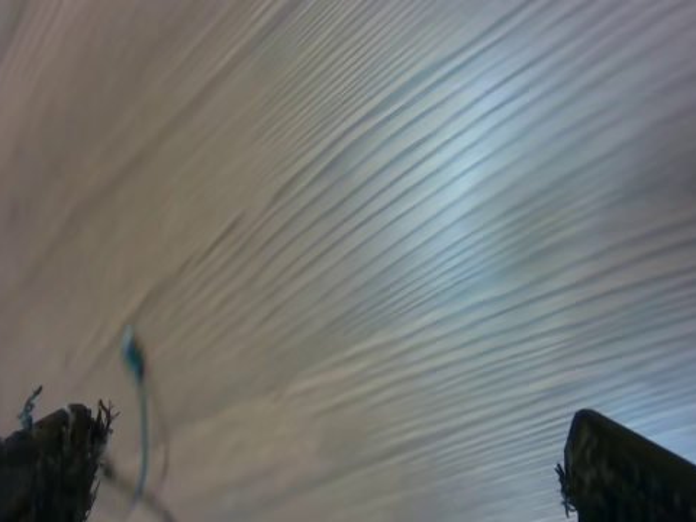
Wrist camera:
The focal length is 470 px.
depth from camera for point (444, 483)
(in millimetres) The depth is 310 millimetres.
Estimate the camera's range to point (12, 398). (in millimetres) Somewhere near 535 millimetres.
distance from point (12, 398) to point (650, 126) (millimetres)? Somewhere around 655 millimetres.
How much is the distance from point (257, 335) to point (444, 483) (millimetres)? Looks like 165 millimetres.
